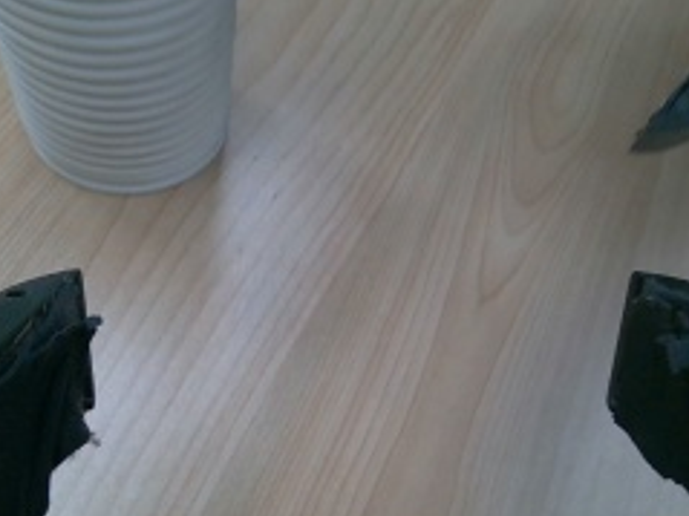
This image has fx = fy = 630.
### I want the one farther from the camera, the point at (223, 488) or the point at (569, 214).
The point at (569, 214)

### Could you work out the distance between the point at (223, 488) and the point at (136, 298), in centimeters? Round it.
7 centimetres

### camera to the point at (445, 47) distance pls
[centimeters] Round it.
28 centimetres

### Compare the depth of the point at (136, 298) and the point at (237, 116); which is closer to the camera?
The point at (136, 298)

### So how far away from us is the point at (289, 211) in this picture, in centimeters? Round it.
22 centimetres

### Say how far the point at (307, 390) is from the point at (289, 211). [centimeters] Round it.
6 centimetres

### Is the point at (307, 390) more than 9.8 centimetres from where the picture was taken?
Yep

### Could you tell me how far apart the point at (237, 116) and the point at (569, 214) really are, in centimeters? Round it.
13 centimetres

